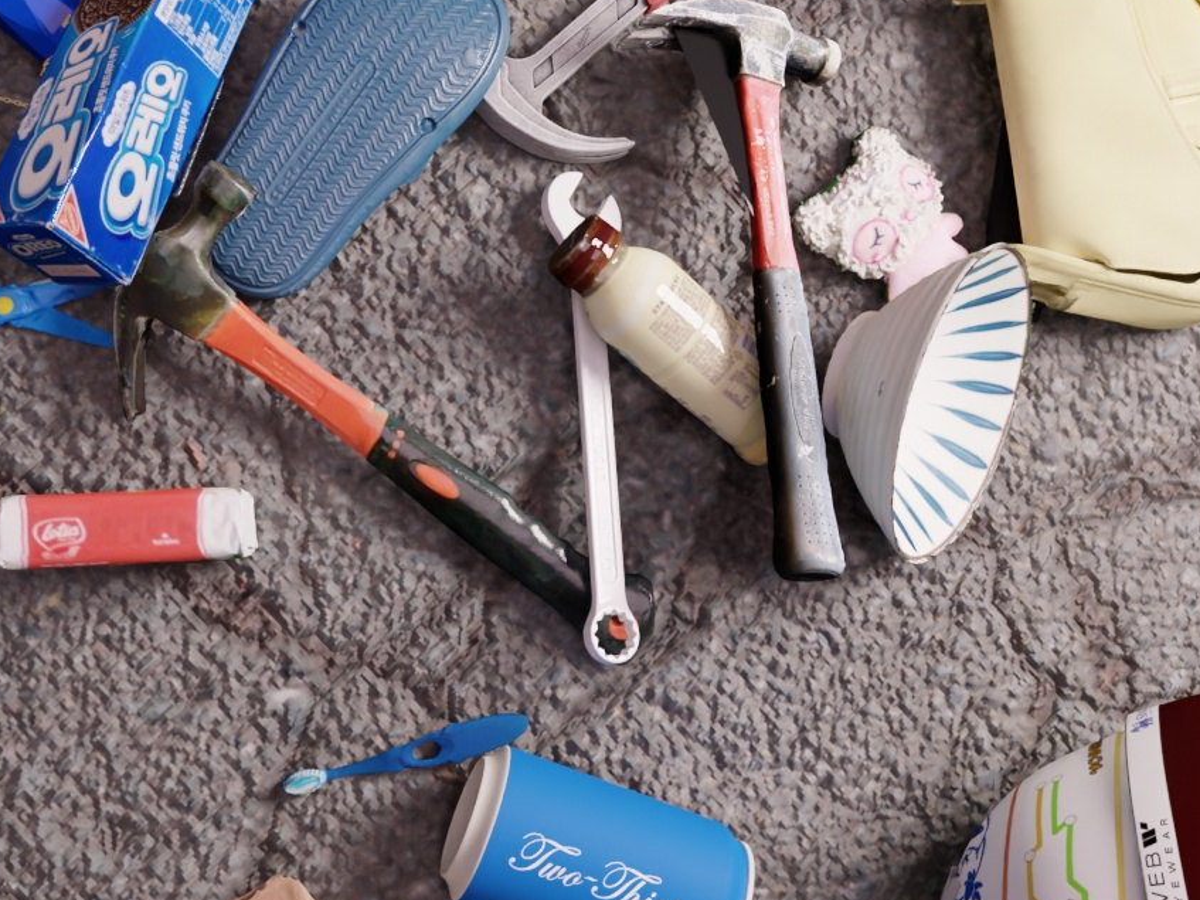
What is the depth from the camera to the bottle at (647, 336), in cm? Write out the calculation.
Edge pixels: (549, 261), (765, 443)
Physical size across the line of sight ~ 15.3 cm
Size in the image = sqrt((765 - 549)**2 + (443 - 261)**2) = 282 px
Focal length ~ 1300 px
Distance from the camera = focal length * physical size / size in the image = 1300 * 15.3 / 282 = 70.5 cm
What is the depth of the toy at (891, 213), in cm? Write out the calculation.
Edge pixels: (852, 157), (967, 254)
Physical size across the line of sight ~ 8.8 cm
Size in the image = sqrt((967 - 852)**2 + (254 - 157)**2) = 150 px
Distance from the camera = focal length * physical size / size in the image = 1300 * 8.8 / 150 = 76.3 cm
